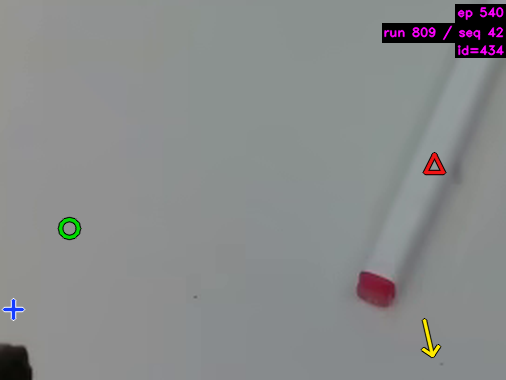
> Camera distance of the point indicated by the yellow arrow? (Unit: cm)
~35.9 centimetres.
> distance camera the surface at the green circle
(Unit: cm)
~39.3 centimetres.
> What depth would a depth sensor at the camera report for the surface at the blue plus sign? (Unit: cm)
~38.0 centimetres.
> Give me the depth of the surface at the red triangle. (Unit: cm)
~38.4 centimetres.
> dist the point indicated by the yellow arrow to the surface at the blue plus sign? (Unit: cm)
~13.5 centimetres.
